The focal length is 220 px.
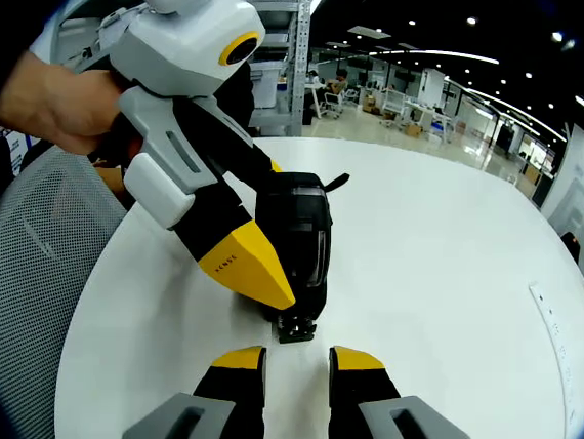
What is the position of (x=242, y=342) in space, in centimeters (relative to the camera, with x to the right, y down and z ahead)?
(-3.6, 8.6, 13.3)

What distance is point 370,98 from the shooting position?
4.29 metres

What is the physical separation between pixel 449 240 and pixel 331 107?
14.024ft

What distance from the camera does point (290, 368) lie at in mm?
120

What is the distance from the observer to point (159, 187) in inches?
2.83

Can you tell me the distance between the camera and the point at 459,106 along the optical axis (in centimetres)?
344.1

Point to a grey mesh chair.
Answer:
(25, 257)

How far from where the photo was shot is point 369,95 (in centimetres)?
433.1

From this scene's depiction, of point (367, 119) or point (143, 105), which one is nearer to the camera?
point (143, 105)

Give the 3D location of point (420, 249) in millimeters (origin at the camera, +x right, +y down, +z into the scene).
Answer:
(146, 31, 214)

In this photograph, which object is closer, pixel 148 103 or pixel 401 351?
pixel 148 103

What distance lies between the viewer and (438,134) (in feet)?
11.74

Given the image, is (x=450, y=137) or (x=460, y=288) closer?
(x=460, y=288)

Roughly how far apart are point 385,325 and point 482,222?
1.008 feet

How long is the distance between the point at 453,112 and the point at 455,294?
5766 mm

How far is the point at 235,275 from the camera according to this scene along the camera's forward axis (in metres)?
0.09

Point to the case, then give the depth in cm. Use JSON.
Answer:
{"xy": [299, 236], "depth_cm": 10.9}

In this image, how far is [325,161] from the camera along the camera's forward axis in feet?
1.24

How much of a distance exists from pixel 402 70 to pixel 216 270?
6.27m
